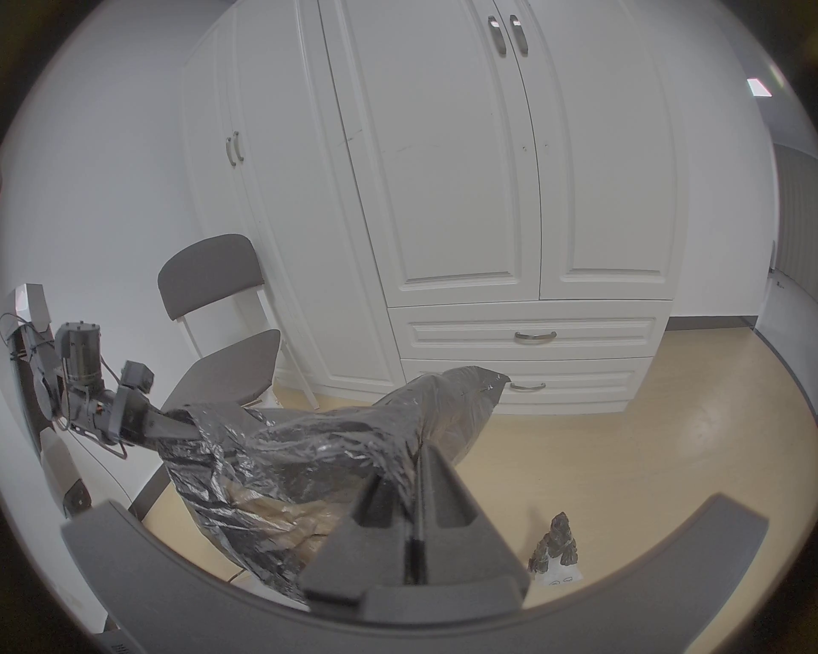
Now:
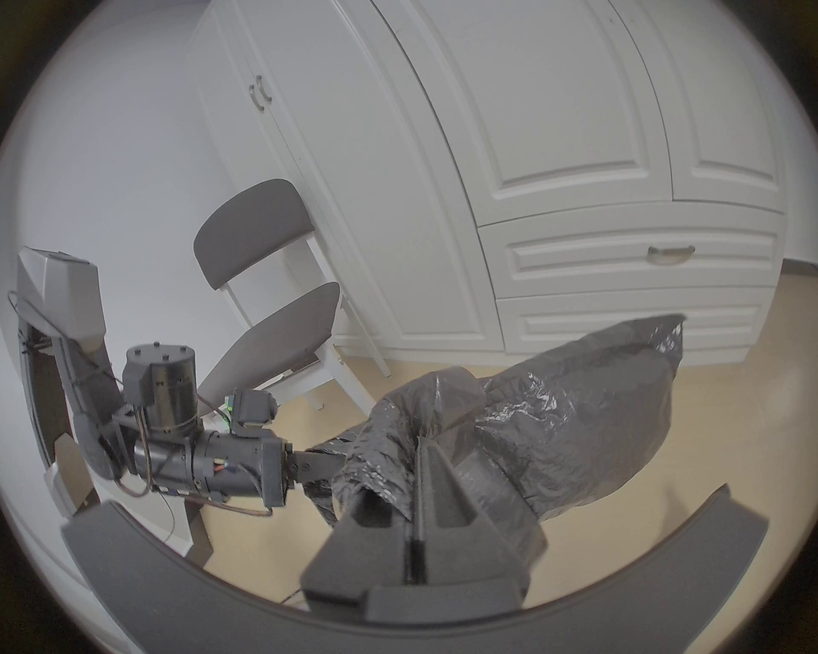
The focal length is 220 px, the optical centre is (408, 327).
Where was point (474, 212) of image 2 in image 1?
[385, 297]
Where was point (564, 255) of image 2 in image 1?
[449, 334]
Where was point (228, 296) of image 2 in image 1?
[184, 328]
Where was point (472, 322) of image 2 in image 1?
[384, 372]
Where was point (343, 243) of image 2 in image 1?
[287, 297]
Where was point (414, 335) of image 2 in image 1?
[340, 377]
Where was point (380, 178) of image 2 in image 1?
[320, 257]
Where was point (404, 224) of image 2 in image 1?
[335, 295]
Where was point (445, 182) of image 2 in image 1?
[367, 272]
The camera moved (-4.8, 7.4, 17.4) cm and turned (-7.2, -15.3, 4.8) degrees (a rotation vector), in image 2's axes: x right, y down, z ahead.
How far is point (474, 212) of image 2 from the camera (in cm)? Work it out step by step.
Match in image 1: (385, 297)
Lens distortion: too large to triangulate
Estimated depth ≈ 40.9 cm
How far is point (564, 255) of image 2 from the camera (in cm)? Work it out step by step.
Match in image 1: (449, 334)
Lens distortion: too large to triangulate
Estimated depth ≈ 37.7 cm
